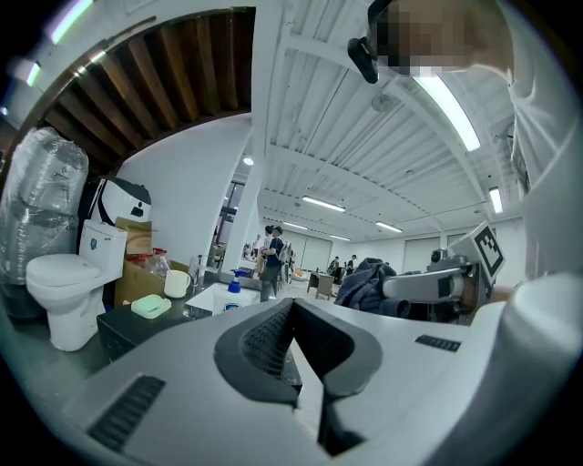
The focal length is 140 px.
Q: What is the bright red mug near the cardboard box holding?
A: The mug is white or cream, not red.
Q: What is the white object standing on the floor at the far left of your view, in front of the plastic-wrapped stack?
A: A toilet.
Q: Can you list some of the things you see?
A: Toilet, mug, cardboard box, ceiling lights, people, gripper jaws.
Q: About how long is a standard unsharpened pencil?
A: A standard unsharpened pencil is about 19 centimetres long.
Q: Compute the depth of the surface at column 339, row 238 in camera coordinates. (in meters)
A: 5.48
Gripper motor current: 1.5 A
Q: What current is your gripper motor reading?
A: My gripper motor current reads 1.5 A.
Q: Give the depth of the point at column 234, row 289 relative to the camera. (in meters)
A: 0.30
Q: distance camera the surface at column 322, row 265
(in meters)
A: 5.14
